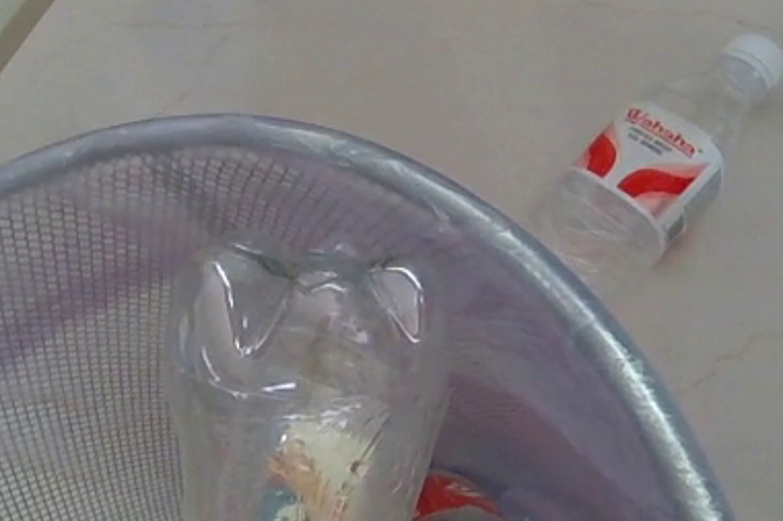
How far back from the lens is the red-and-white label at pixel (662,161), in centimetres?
38.4 cm or so.
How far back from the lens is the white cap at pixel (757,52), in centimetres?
40.7 cm or so.
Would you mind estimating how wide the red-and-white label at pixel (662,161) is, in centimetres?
Maybe 6.0 cm.
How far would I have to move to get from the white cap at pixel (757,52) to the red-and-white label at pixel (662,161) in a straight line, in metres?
My estimate is 0.087 m.
